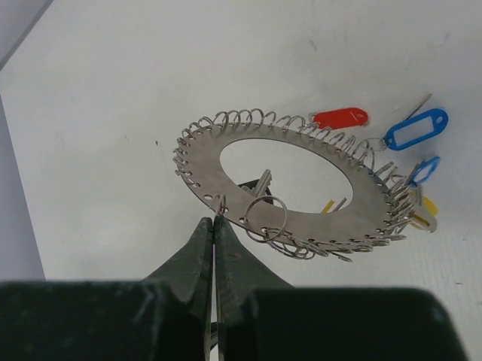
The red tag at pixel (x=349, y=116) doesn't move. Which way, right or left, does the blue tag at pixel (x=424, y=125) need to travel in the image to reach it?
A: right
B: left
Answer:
B: left
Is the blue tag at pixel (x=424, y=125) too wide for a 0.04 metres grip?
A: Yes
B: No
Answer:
B: No
